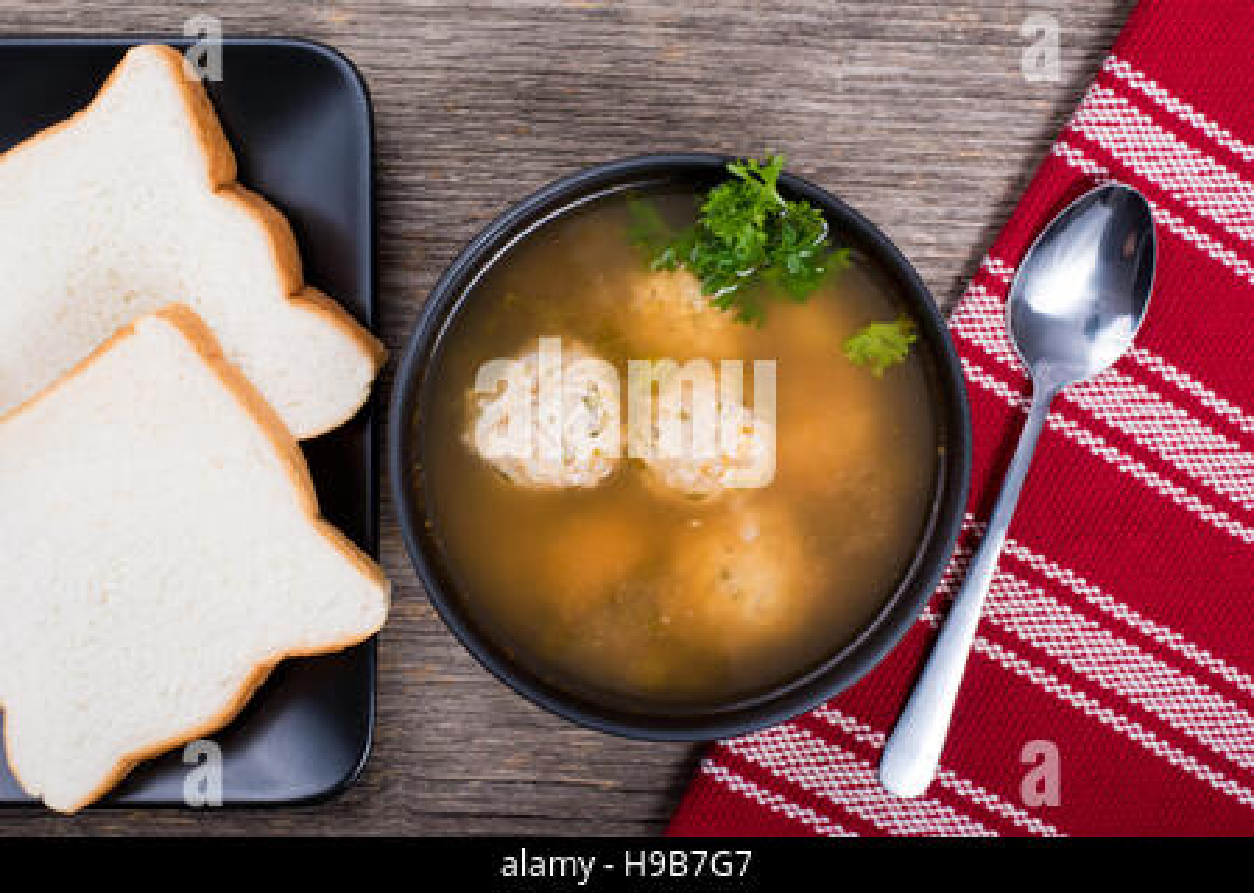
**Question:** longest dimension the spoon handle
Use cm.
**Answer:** about 13.6 centimeters

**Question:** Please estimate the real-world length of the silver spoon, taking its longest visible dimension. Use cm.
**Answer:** about 20.2 centimeters

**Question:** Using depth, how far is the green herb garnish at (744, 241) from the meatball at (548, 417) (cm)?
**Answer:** about 7.3 centimeters

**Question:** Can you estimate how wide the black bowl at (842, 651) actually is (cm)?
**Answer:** about 16.1 centimeters

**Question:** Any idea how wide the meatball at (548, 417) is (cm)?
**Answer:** about 4.3 centimeters

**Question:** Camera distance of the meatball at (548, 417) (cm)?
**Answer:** about 44.5 centimeters

